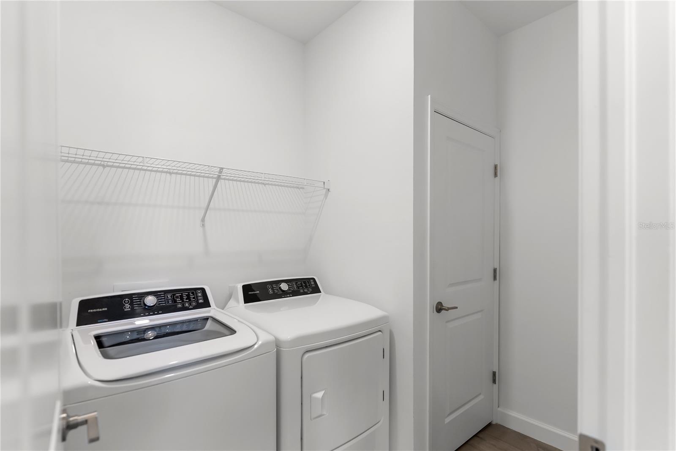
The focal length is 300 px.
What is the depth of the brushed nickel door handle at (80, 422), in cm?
63.2
